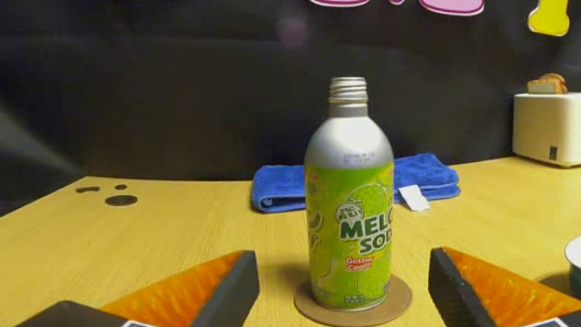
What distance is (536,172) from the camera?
58.3cm

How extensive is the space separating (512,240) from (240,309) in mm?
343

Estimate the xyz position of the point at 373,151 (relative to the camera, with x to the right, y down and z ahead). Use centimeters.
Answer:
(5.4, -0.8, 22.6)

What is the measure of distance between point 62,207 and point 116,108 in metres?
0.22

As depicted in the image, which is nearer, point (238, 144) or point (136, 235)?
point (136, 235)

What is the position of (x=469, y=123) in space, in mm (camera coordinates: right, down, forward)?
(369, -82, 658)

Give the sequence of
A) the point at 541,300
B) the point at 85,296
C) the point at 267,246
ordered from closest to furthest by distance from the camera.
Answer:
the point at 541,300 < the point at 85,296 < the point at 267,246

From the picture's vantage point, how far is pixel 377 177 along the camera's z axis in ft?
0.75

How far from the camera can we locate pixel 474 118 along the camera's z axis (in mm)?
654

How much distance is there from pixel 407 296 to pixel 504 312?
0.20 m

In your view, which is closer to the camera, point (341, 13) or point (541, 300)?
point (541, 300)

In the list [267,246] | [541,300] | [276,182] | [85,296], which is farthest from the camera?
[276,182]

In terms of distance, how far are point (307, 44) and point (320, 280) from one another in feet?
1.44

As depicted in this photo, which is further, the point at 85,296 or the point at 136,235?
the point at 136,235

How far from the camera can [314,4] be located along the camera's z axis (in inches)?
20.63

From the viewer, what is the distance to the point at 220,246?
403 millimetres

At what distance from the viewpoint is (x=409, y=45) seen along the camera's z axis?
57.3cm

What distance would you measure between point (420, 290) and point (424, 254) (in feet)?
0.25

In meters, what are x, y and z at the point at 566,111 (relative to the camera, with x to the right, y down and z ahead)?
(0.543, -0.087, 0.536)

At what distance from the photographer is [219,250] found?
0.39 meters

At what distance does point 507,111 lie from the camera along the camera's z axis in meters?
0.66

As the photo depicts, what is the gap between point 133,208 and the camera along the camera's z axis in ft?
1.70

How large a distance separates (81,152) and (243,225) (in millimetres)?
381
